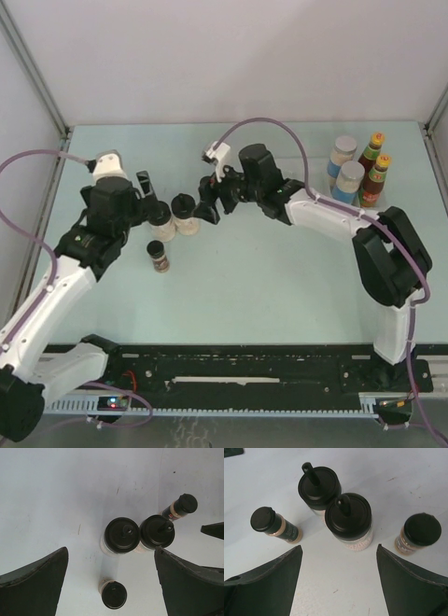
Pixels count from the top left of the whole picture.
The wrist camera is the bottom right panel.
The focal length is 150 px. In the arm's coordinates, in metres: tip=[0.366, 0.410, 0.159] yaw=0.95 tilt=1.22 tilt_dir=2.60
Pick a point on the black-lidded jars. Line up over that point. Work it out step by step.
Black-lidded jars: pixel (349, 519)
Where the gripper would land: (354, 564)
Error right in the picture ≈ 0.007 m, after correcting for the viewing angle (in raw pixels, the point is left of the landing spot)
Error up in the picture ≈ 0.043 m
Picture right, in the arm's axes = (cos(yaw), sin(yaw)) = (cos(0.95), sin(0.95)) = (0.582, 0.813)
Picture up, in the arm's axes = (-sin(yaw), cos(yaw)) = (-0.813, 0.582)
Move = error right · picture right + error up · picture up = 0.007 · (0.582, 0.813) + 0.043 · (-0.813, 0.582) = (-0.031, 0.031) m
Goal = tip + move = (0.366, 0.410) + (-0.031, 0.031) = (0.335, 0.441) m
Distance to move = √((-0.031)² + 0.031²) = 0.044 m
Lined up before the move (within 0.02 m)? 0.044 ≥ 0.02, so no
